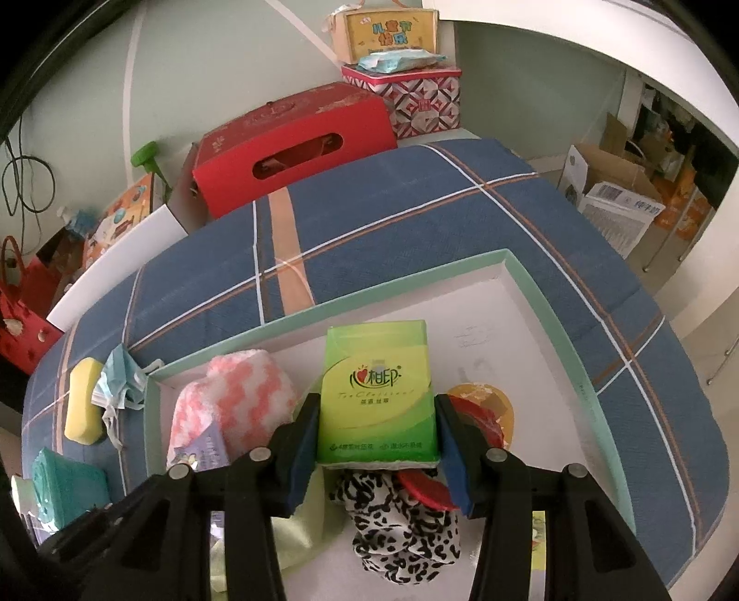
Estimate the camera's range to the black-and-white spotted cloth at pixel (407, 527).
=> The depth is 0.106 meters.
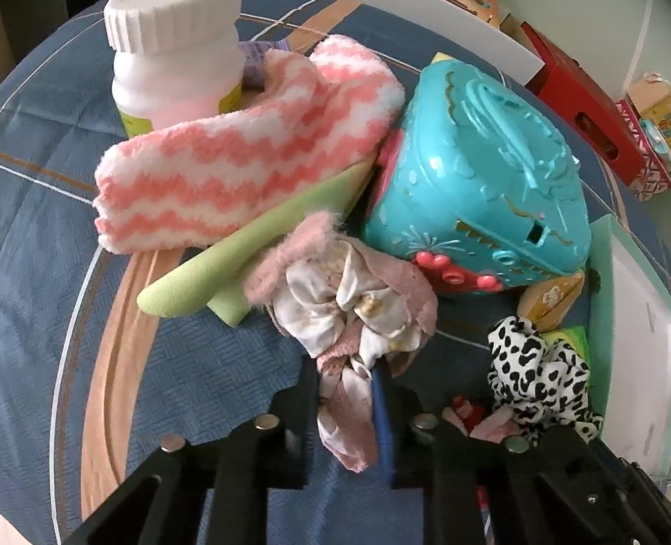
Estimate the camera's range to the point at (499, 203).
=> The depth is 0.073 meters.
